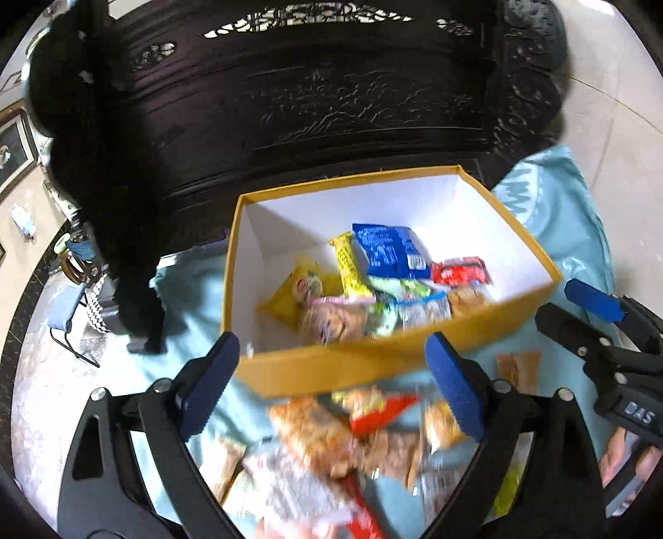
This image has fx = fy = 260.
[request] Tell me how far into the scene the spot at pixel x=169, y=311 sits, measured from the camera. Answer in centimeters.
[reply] approximately 32.5 cm
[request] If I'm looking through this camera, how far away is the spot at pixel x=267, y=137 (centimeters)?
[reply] approximately 31.8 cm
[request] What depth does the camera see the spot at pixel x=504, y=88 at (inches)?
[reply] approximately 11.1 in
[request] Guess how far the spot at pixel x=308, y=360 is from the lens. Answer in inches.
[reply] approximately 6.5 in
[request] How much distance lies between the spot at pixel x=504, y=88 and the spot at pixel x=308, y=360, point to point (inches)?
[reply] approximately 19.5 in
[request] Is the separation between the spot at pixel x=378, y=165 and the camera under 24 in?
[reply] yes
